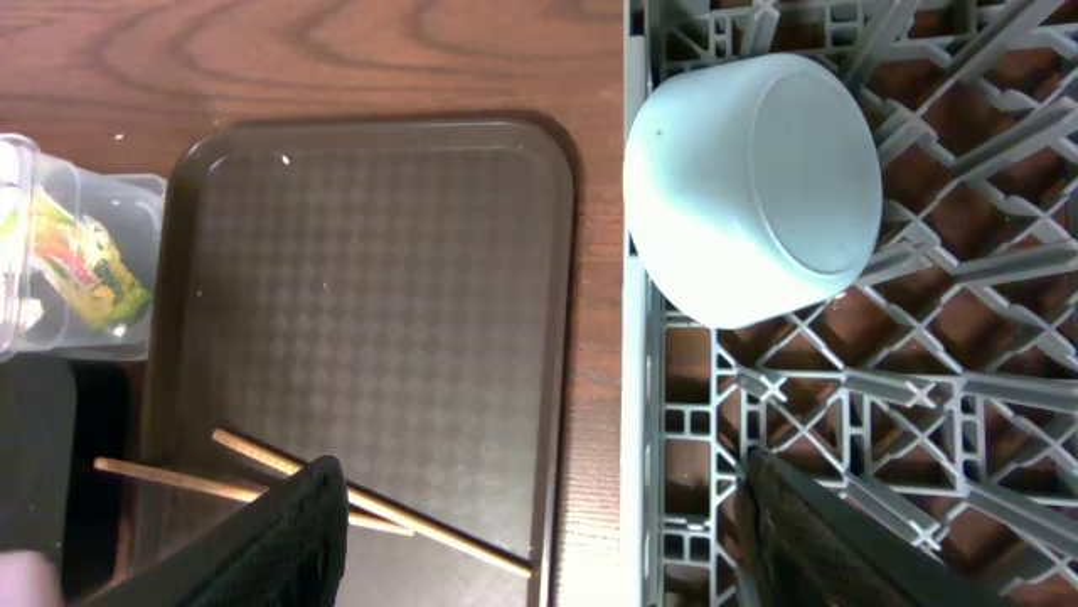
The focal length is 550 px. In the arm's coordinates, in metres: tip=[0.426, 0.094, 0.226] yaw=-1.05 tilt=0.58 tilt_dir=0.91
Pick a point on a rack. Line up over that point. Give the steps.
Rack: at (649, 440)
Spot straight below the gripper: (615, 419)
Gap right in the picture ~ 0.013 m
Gap up in the picture ~ -0.012 m
Picture right, in the arm's axes = (cos(yaw), sin(yaw)) = (cos(-1.05), sin(-1.05)) = (0.498, -0.867)
Picture up, in the arm's axes = (-sin(yaw), cos(yaw)) = (0.867, 0.498)
Move = gap right * picture right + gap up * picture up = 0.013 * (0.498, -0.867) + (-0.012) * (0.867, 0.498) = (-0.004, -0.017) m
Goal = tip + move = (0.426, 0.094) + (-0.004, -0.017) = (0.422, 0.077) m
Length of the move = sqrt((-0.004)**2 + (-0.017)**2) = 0.017 m
Lined up to begin with (within 0.02 m)? 0.017 < 0.02, so yes
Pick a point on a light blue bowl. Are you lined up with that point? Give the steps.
Light blue bowl: at (753, 186)
Spot straight below the gripper: (615, 419)
Gap right in the picture ~ 0.053 m
Gap up in the picture ~ 0.087 m
Picture right, in the arm's axes = (cos(yaw), sin(yaw)) = (cos(-1.05), sin(-1.05)) = (0.498, -0.867)
Picture up, in the arm's axes = (-sin(yaw), cos(yaw)) = (0.867, 0.498)
Move = gap right * picture right + gap up * picture up = 0.053 * (0.498, -0.867) + 0.087 * (0.867, 0.498) = (0.102, -0.003) m
Goal = tip + move = (0.426, 0.094) + (0.102, -0.003) = (0.528, 0.091) m
Length of the move = sqrt(0.102**2 + (-0.003)**2) = 0.102 m
Lined up (within 0.02 m)? 0.102 >= 0.02, so no
